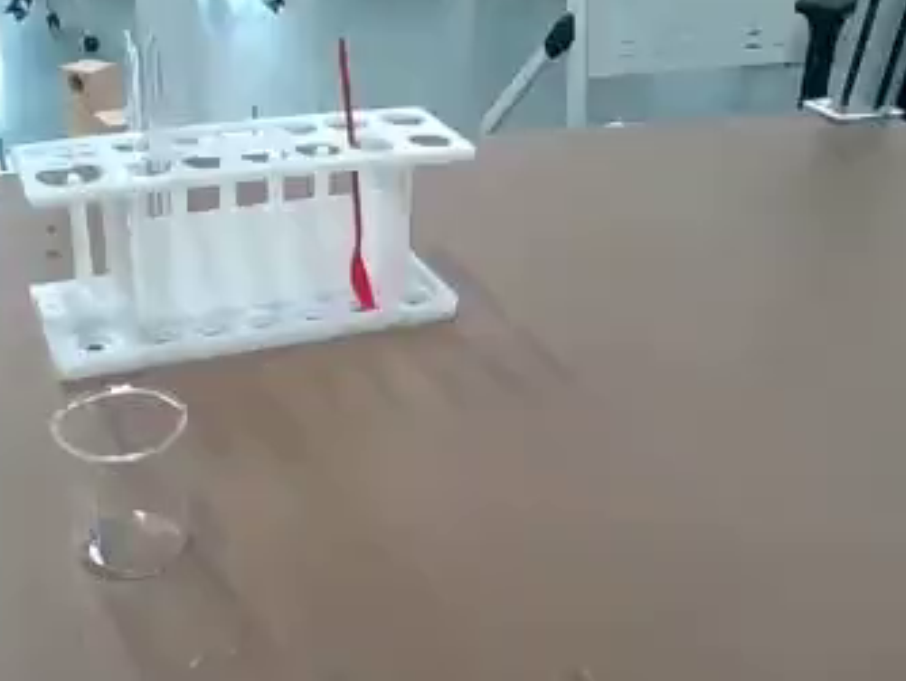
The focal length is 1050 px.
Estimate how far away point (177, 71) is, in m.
2.269
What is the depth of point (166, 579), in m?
0.397
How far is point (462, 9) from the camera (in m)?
4.597
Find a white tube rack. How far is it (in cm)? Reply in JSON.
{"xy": [212, 229], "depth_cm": 51.7}
